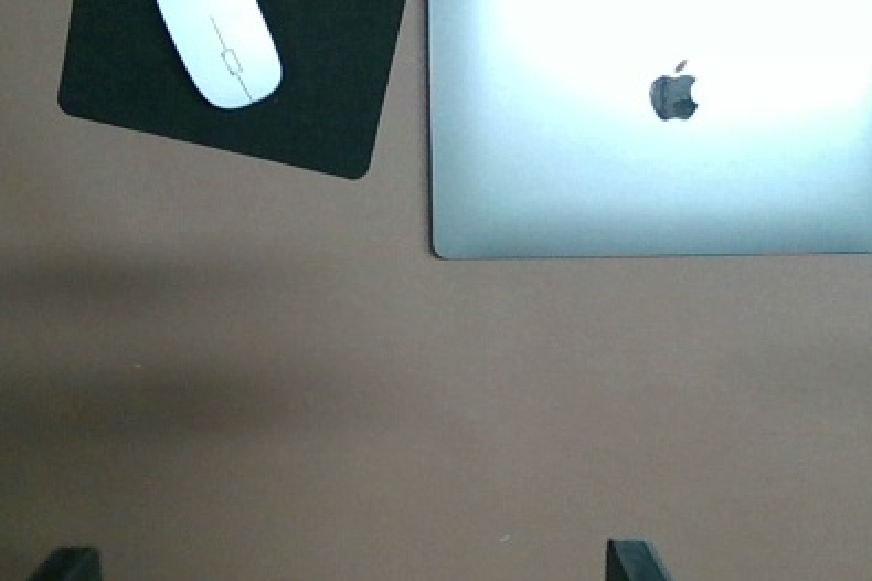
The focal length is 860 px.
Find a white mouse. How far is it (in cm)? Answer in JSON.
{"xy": [208, 3], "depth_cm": 51.7}
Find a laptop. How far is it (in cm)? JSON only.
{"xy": [658, 85], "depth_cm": 53.7}
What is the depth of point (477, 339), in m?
0.570
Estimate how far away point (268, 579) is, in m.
0.601
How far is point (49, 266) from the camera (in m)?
0.568
